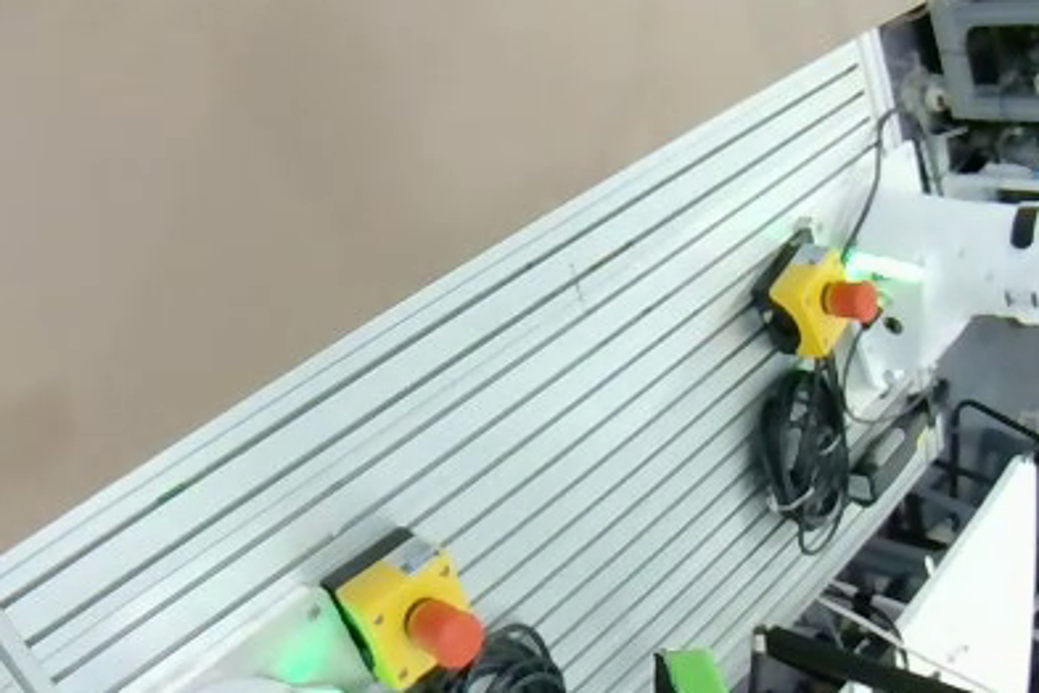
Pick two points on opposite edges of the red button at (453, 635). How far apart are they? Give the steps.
Real span: about 5.1 cm
Opposite edges: (415, 605), (477, 654)
Apparent span = sqrt((477 - 415)^2 + (654 - 605)^2) = 79 px
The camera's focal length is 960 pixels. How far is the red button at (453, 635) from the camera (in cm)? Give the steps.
Distance from the camera = focal length * real span / apparent span = 960 * 5.1 / 79 = 62.0 cm
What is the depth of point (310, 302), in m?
0.447
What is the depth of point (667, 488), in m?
0.833
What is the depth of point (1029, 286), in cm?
74.2
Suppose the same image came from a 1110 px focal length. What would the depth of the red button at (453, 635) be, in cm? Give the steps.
Distance from the camera = focal length * real span / apparent span = 1110 * 5.1 / 79 = 71.7 cm
